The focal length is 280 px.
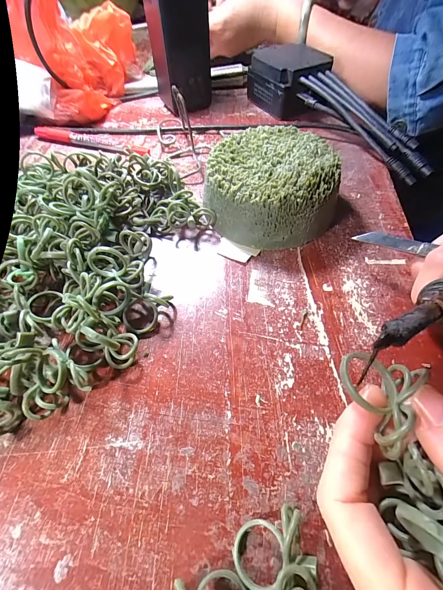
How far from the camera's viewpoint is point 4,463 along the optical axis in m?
0.139

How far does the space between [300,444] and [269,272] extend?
4.41 inches

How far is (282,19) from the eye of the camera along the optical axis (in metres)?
0.348

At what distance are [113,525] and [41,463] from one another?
0.048m

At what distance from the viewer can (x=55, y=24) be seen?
0.291m

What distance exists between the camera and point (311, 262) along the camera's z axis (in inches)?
8.20

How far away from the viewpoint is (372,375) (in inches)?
6.25

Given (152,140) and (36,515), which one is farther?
(152,140)

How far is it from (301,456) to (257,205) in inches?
5.98

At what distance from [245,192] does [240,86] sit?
0.290 meters

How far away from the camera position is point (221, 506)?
4.98 inches

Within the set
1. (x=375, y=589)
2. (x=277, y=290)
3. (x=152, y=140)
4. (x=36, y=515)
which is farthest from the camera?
(x=152, y=140)

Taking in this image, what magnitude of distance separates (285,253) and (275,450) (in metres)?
0.135

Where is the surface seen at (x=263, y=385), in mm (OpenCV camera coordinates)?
(24, 51, 157)

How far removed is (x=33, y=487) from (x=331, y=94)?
39.8 cm

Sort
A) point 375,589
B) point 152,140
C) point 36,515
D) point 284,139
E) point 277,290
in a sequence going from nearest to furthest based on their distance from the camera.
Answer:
point 375,589 < point 36,515 < point 277,290 < point 284,139 < point 152,140

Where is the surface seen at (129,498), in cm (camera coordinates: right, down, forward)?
(-4.2, 9.4, 12.9)

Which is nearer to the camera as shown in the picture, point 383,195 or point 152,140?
point 383,195

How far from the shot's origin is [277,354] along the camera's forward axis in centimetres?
16.8

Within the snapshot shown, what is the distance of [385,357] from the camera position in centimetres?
16.5

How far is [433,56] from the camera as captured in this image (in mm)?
279

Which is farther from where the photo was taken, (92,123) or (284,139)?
(92,123)

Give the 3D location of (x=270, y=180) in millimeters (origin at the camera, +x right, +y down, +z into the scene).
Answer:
(34, -81, 196)
